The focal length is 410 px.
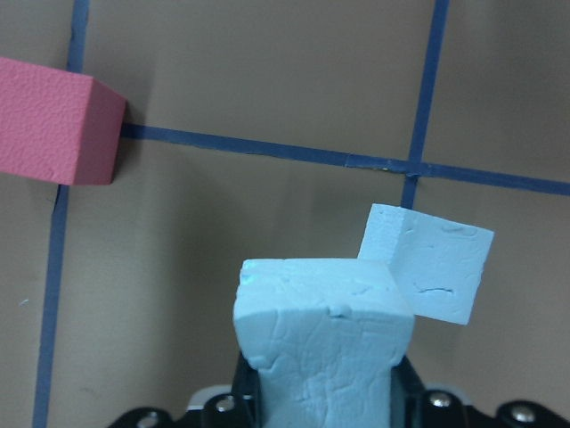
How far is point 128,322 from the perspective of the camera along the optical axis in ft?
0.959

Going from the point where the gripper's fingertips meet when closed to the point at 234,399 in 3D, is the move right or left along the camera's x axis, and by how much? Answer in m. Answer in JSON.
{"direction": "left", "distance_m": 0.027}

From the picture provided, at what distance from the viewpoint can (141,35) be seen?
10.98 inches

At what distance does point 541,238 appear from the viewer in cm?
31.5

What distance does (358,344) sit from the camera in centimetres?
13.1

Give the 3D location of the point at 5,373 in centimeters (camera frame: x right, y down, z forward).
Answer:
(-19.7, 11.0, 28.7)

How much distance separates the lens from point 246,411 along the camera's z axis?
11.0 centimetres

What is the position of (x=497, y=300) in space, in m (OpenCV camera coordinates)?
(0.161, 0.064, 0.316)

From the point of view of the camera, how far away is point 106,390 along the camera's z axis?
294 mm

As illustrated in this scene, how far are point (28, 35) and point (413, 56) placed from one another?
10.36 inches

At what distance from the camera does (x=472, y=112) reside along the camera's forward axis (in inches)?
11.92

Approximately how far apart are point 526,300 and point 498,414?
0.253 metres

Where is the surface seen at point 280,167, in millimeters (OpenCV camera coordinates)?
(-5, -35, 294)

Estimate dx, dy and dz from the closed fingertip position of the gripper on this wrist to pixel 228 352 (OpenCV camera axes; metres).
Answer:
(-0.055, 0.042, 0.140)

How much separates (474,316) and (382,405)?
9.34 inches

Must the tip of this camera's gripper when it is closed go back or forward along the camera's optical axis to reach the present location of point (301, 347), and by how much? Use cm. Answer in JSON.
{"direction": "back", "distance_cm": 2.9}

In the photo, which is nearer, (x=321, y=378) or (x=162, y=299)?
(x=321, y=378)

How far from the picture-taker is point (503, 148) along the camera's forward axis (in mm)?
307

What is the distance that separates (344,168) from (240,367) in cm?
19.1

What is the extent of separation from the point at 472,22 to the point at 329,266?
0.794 feet

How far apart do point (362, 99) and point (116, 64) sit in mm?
171

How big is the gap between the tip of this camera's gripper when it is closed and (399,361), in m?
0.038

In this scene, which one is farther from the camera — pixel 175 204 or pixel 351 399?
pixel 175 204

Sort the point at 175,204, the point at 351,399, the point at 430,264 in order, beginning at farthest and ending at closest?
the point at 175,204 → the point at 430,264 → the point at 351,399

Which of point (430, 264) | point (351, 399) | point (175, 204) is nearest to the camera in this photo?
point (351, 399)

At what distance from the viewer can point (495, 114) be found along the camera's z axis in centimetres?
30.4

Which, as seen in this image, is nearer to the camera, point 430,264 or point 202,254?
point 430,264
